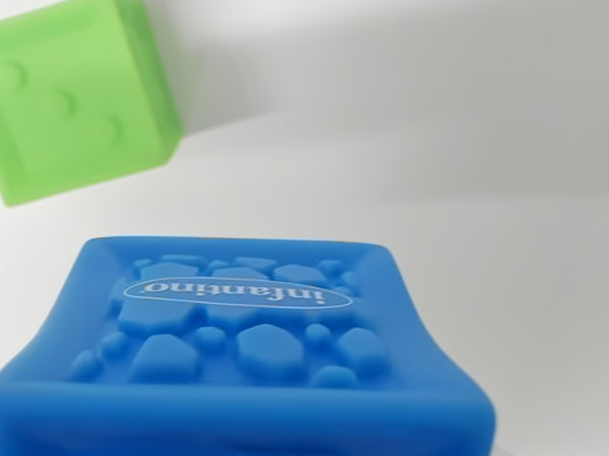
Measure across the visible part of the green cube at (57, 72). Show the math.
Real size: about 5.4 cm
Opposite edges: (39, 9), (91, 184)
Size in pixels = sqrt((91 - 39)^2 + (184 - 9)^2) = 183 px
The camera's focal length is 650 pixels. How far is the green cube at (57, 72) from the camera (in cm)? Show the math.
Depth = focal length * real size / size in pixels = 650 * 5.4 / 183 = 19.2 cm
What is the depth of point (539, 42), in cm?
24.4
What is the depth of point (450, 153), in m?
0.256
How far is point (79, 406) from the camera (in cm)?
7.1
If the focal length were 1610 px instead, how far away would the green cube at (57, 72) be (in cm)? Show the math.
Depth = focal length * real size / size in pixels = 1610 * 5.4 / 183 = 47.5 cm
